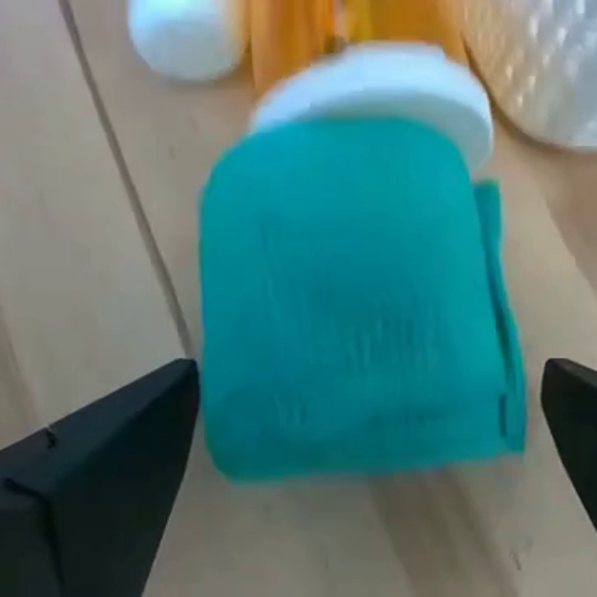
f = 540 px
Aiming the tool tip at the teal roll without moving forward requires 7mm to the left and 23mm up.
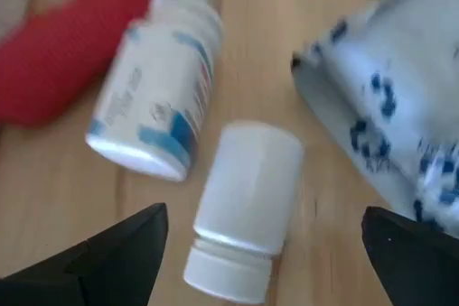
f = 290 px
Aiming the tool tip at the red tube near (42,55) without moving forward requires 115mm to the left and 58mm up.
